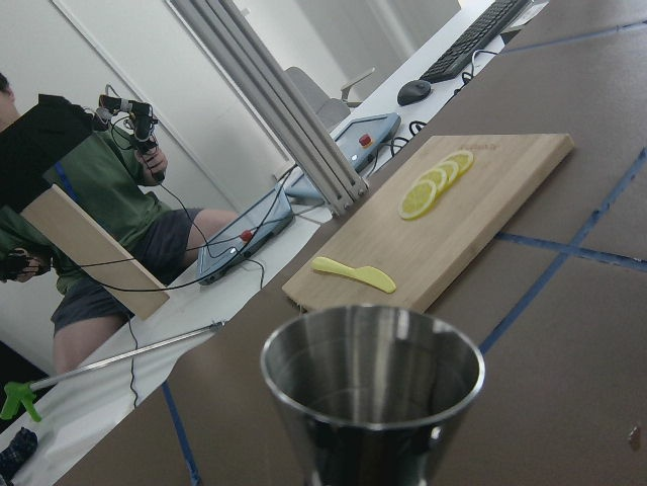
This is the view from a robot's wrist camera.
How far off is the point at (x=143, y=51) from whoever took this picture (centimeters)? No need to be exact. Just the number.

235

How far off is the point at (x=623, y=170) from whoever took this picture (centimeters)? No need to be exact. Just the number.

45

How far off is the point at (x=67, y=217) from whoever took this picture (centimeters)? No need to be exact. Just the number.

114

